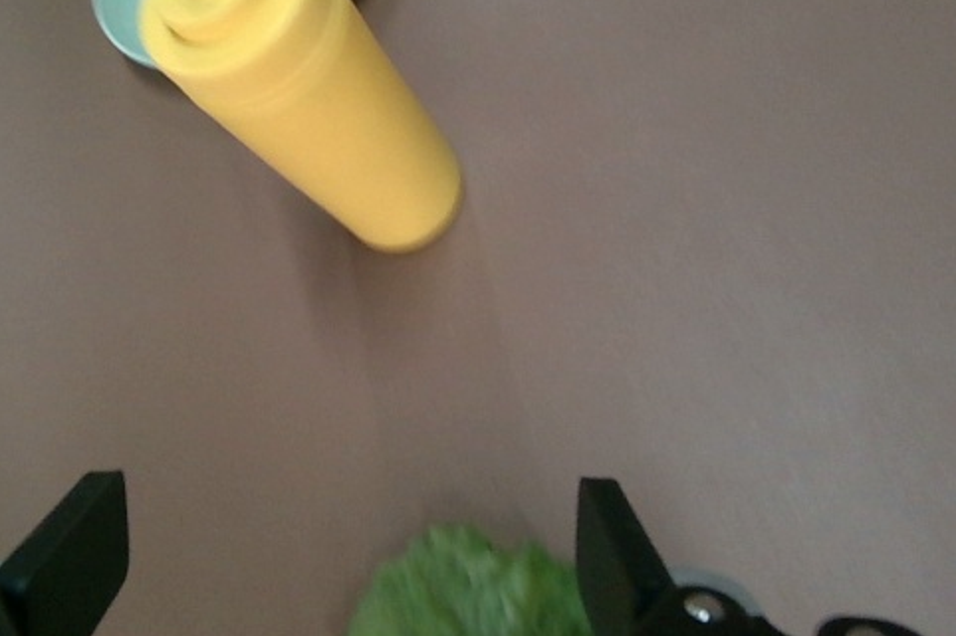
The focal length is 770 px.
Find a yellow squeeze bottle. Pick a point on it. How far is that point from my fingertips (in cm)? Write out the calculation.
Where the fingertips would meet: at (358, 494), depth: about 16.4 cm
Yellow squeeze bottle: at (248, 22), depth: about 22.2 cm
Forward = object depth - fingertip depth = 22.2 - 16.4 = 5.8 cm
Right of the fingertips: about -3.6 cm
Down from the fingertips: about -11.6 cm
Distance = sqrt(forward^2 + right^2 + down^2) = sqrt(5.8^2 + (-3.6)^2 + (-11.6)^2) = 13.5 cm
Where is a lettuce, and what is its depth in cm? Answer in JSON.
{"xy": [459, 613], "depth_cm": 28.4}
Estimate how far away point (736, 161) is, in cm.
32.7
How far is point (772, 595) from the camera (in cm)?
26.5
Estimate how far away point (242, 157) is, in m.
0.42
